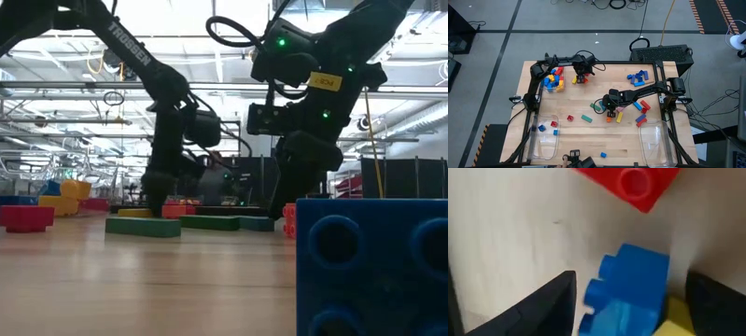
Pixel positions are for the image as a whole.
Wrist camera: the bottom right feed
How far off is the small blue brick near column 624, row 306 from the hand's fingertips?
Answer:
~0.024 m
